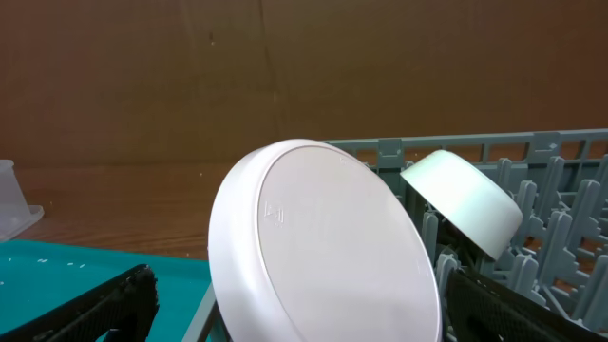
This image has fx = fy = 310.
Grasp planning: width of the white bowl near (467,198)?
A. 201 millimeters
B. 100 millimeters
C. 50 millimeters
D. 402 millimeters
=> C.
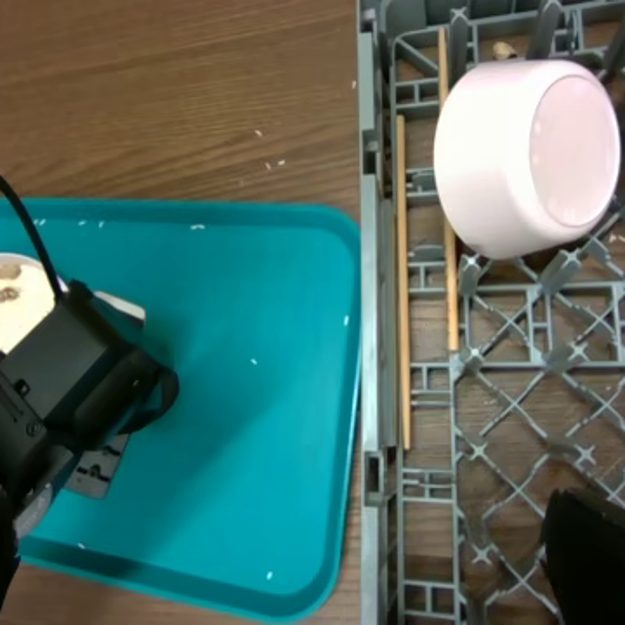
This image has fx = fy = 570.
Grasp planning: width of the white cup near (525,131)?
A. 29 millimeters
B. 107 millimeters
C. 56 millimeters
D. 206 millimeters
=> B.
